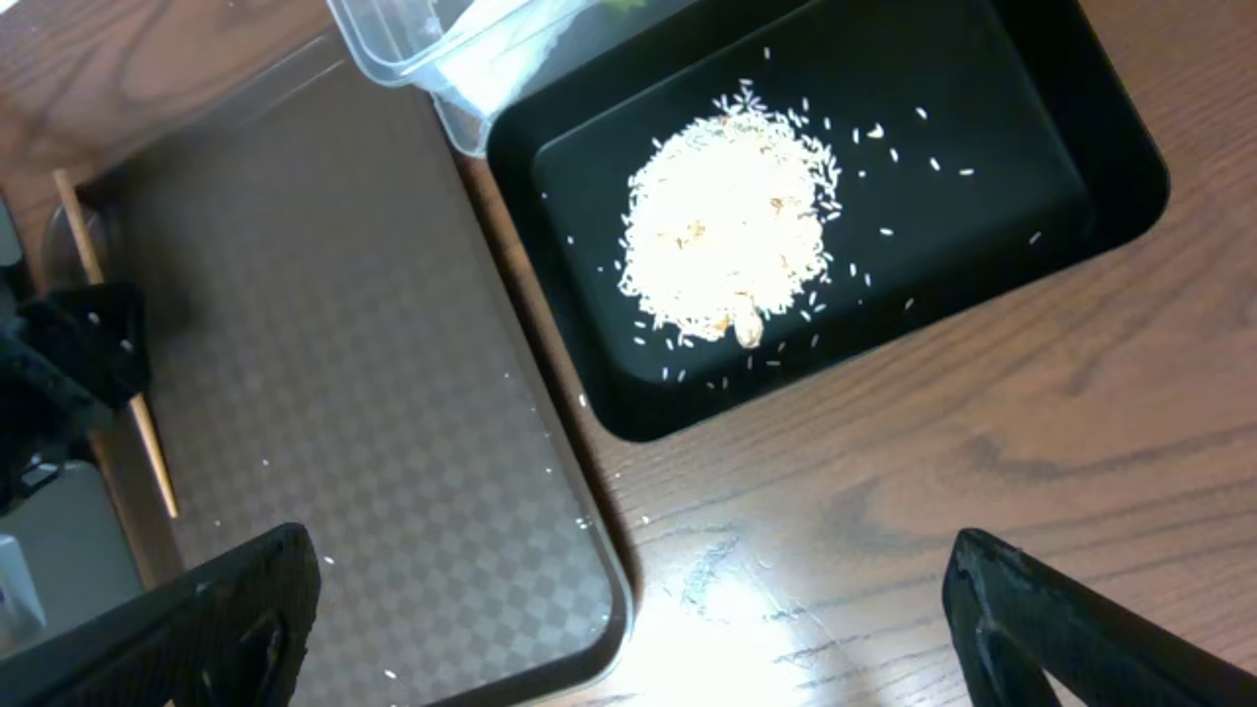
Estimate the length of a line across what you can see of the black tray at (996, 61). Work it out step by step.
Actual size ~ 27.7 cm
Edges: (541, 277), (1097, 45)
Size in the image = sqrt((1097 - 541)**2 + (277 - 45)**2) = 602 px
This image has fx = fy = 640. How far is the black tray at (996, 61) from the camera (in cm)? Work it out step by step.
Depth = focal length * actual size / size in the image = 640 * 27.7 / 602 = 29.4 cm
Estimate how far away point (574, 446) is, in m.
0.361
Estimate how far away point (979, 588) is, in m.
0.085
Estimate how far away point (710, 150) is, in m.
0.340
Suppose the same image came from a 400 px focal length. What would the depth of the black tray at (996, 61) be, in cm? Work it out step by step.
Depth = focal length * actual size / size in the image = 400 * 27.7 / 602 = 18.4 cm
